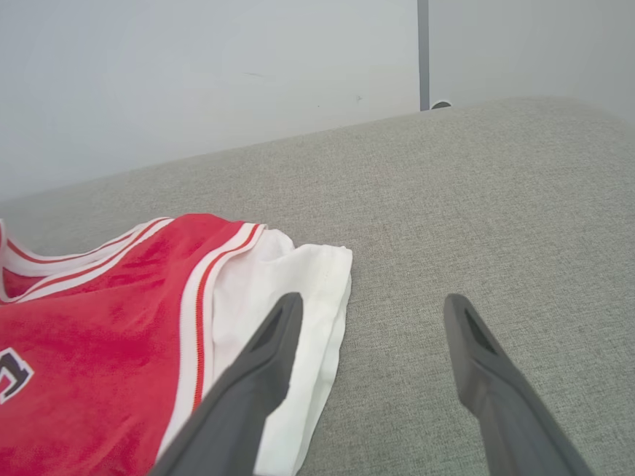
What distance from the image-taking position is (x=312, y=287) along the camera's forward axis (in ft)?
0.654

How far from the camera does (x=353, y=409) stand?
0.568ft

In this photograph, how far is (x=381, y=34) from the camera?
510 millimetres

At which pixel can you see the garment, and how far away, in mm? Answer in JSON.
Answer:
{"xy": [85, 358], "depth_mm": 199}

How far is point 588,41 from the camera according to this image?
0.556 metres

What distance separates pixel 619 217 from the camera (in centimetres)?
22.1

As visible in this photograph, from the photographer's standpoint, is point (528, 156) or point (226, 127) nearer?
point (528, 156)

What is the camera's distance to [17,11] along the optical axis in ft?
1.556

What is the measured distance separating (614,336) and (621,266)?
2.08 inches

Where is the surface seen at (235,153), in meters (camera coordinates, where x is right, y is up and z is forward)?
(-0.085, 0.089, 0.398)

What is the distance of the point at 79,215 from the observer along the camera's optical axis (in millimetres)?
359

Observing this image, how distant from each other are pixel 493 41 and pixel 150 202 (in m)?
0.563

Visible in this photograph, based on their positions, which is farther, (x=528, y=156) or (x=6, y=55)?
(x=6, y=55)

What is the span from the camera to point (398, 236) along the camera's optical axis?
24.5 cm

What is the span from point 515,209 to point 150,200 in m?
0.307

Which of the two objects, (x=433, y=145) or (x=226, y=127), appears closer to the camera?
(x=433, y=145)

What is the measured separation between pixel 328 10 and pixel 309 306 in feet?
1.489

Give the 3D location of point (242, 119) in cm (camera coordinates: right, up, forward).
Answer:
(-11.5, 18.5, 58.4)
